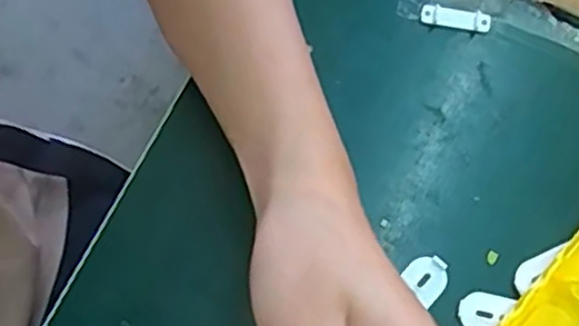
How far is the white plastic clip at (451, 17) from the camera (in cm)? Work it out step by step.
Endpoints: (419, 13), (491, 24)
Real span ≈ 3.9 cm
Span in the image = √((491 - 419)² + (24 - 13)²) = 73 px
Focal length ≈ 740 px
Distance = focal length × real span / span in the image = 740 × 3.9 / 73 = 39.5 cm
